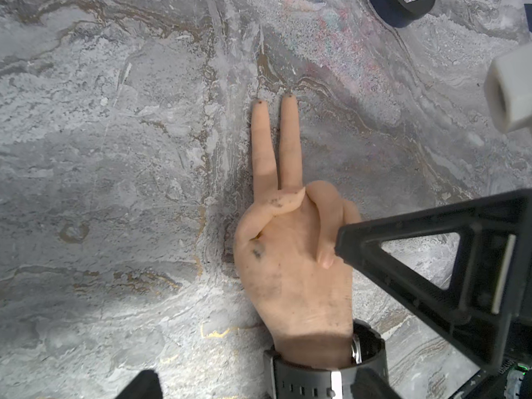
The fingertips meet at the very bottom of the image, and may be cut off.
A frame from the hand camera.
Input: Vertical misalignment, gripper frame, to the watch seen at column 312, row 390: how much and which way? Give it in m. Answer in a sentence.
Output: That's 0.067 m down, gripper frame.
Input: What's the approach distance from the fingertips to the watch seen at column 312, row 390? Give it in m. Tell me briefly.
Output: Something like 0.044 m.
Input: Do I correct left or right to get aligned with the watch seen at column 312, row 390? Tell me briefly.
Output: Going by the photo, right.
